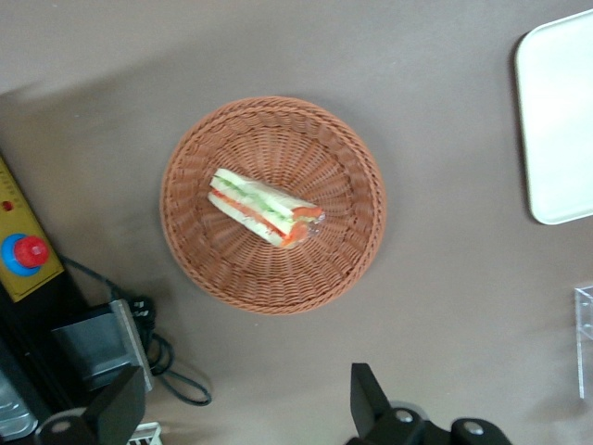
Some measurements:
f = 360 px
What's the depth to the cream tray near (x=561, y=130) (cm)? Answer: ~48 cm
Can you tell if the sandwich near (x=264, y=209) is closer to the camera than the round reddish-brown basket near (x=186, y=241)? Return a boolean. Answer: true
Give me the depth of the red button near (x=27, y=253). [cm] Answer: ~46 cm
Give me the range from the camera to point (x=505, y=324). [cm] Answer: ~57 cm
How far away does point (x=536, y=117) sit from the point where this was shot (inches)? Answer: ~19 in
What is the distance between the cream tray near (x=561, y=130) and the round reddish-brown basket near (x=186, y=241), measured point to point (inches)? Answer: ~21 in
